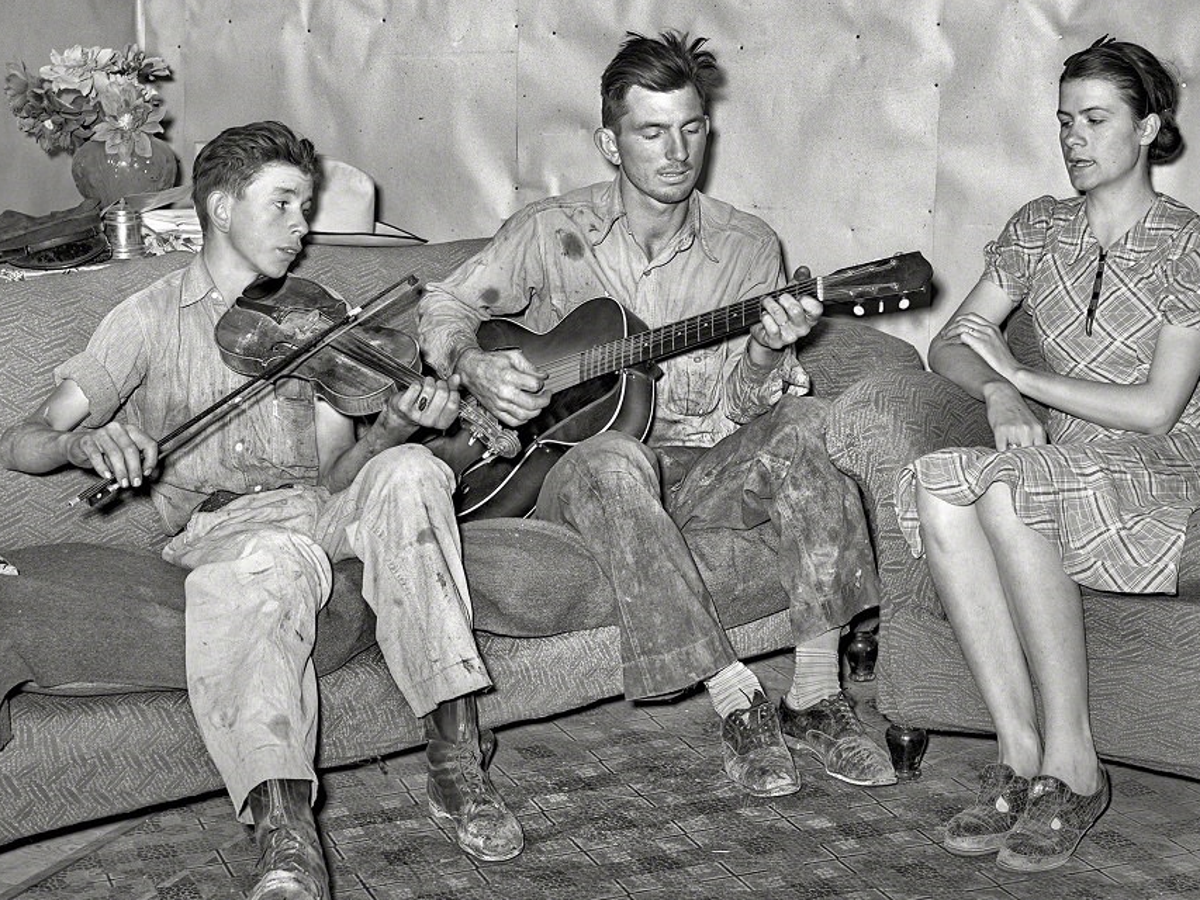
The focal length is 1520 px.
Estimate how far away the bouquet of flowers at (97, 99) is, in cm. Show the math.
Endpoints: (7, 99), (164, 101)
Actual size: about 36.2 cm
Size in pixels = sqrt((164 - 7)^2 + (101 - 99)^2) = 157 px
Distance = focal length * actual size / size in pixels = 1520 * 36.2 / 157 = 350.5 cm
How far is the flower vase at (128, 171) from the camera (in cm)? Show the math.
Endpoints: (74, 181), (174, 152)
Actual size: about 24.1 cm
Size in pixels = sqrt((174 - 74)^2 + (181 - 152)^2) = 104 px
Distance = focal length * actual size / size in pixels = 1520 * 24.1 / 104 = 352.2 cm
